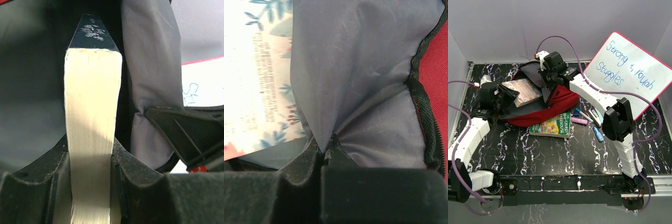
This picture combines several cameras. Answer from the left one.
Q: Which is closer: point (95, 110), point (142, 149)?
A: Point (95, 110)
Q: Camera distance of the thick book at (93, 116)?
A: 90 millimetres
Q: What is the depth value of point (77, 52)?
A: 79 millimetres
